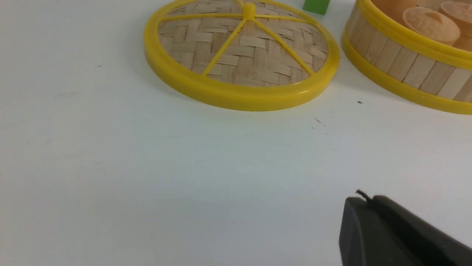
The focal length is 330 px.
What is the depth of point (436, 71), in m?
0.335
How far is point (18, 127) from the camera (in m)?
0.266
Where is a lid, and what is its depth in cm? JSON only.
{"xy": [245, 54], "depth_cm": 33.3}
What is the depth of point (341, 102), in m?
0.346
